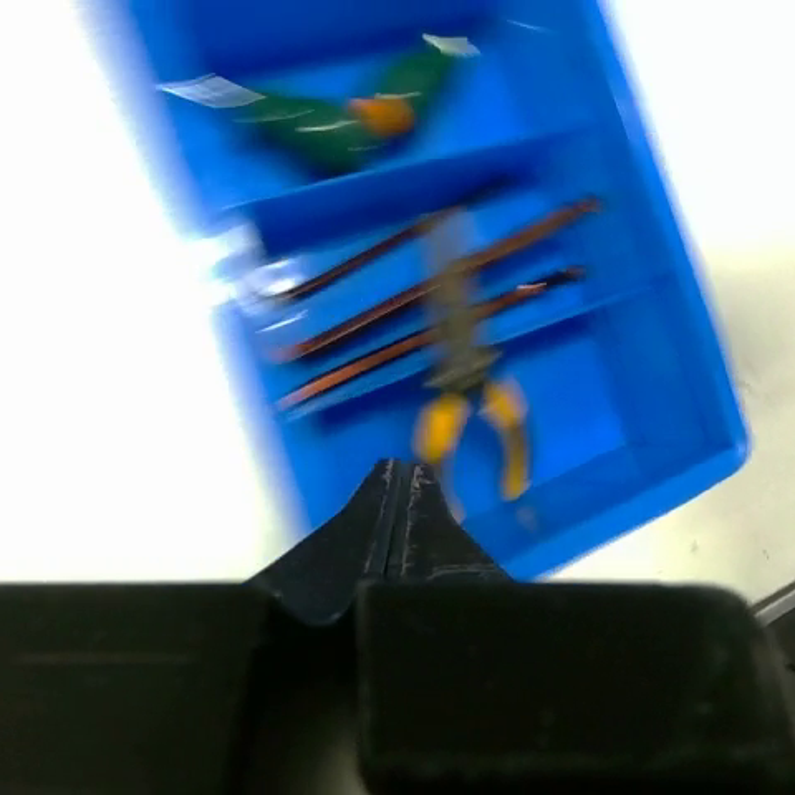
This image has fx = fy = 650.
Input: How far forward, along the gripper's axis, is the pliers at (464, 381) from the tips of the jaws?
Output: approximately 10.3 cm
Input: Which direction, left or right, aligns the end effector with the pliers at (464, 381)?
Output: right
